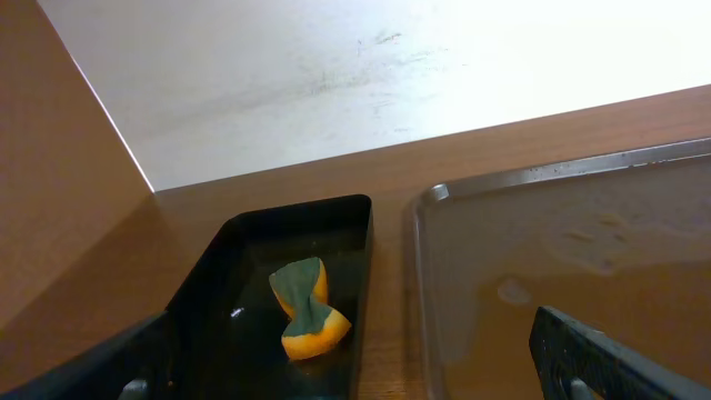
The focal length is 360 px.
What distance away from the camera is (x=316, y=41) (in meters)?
0.549

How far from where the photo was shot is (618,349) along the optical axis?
7.0cm

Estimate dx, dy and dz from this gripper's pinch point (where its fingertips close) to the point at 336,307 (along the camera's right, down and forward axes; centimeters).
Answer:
(-1.8, 6.4, 23.7)

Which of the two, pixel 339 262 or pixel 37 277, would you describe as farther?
pixel 37 277

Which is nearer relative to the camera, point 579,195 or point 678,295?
point 678,295

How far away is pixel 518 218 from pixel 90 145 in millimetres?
679

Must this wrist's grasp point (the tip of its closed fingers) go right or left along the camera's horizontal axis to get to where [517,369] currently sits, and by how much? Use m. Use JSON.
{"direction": "right", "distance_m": 0.110}

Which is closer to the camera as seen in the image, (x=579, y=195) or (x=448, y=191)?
(x=579, y=195)

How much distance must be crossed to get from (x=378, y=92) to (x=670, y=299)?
1.478 feet

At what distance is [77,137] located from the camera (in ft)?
1.942

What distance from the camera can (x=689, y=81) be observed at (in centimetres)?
52.4

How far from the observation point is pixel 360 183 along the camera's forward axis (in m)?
0.532

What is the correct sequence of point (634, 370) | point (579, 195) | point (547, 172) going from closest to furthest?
point (634, 370)
point (579, 195)
point (547, 172)

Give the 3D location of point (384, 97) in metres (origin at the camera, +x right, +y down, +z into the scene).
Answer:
(0.046, -0.168, 0.584)

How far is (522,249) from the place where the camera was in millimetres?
335

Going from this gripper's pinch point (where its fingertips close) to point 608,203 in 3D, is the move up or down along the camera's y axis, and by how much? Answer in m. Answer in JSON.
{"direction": "up", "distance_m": 0.031}

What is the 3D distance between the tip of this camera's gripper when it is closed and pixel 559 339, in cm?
5.0

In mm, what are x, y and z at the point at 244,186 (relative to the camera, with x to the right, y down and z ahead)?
(-197, -26, 636)

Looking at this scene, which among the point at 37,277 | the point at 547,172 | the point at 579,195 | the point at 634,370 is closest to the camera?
the point at 634,370

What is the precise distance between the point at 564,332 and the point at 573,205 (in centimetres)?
33.8

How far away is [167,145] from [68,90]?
0.167m

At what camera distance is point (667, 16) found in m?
0.485

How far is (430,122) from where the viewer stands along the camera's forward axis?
1.967 ft

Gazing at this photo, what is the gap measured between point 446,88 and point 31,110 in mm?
626

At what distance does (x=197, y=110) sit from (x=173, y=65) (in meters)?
0.080

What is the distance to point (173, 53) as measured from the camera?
58.2 centimetres

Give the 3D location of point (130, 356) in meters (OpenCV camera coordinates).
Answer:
(-0.048, 0.033, 0.075)
